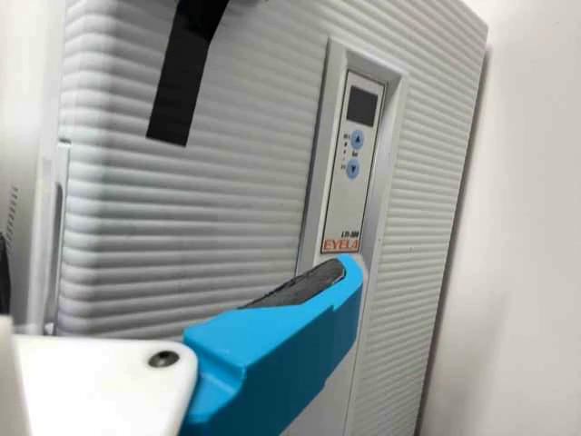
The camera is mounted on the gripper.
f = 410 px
Looking at this photo, is point 502,84 or point 216,28 farther from where the picture was taken? Answer in a sentence. The more distant is point 502,84.
Looking at this photo, is the ribbed door @ 210,209 or point 141,16 farther from where the picture was taken? Answer in a sentence. The more distant is the ribbed door @ 210,209.
Looking at this photo, is point 373,296 or point 307,150 farther from where the picture was taken? Answer in a sentence. The more distant is point 373,296.
Give me the range from the camera to point 171,213. Tell me briefly. Depth: 20 cm.
